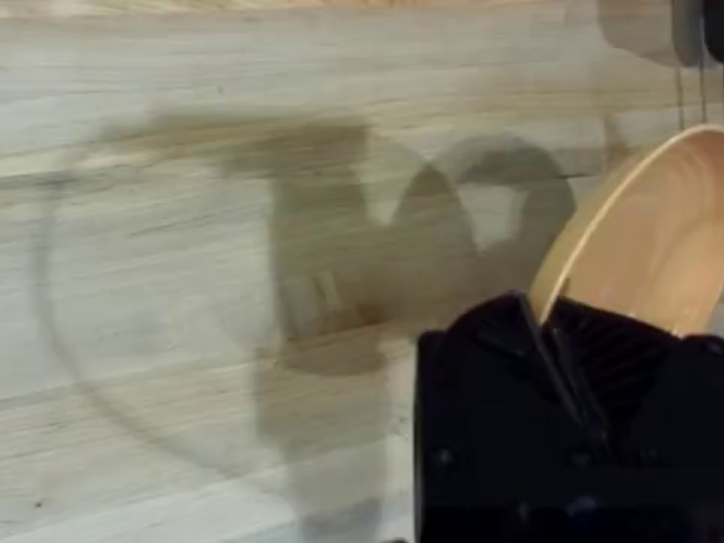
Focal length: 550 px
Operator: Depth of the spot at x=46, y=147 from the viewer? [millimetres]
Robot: 360 mm
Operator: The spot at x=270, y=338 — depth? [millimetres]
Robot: 402 mm
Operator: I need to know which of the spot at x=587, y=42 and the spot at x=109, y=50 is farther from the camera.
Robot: The spot at x=587, y=42
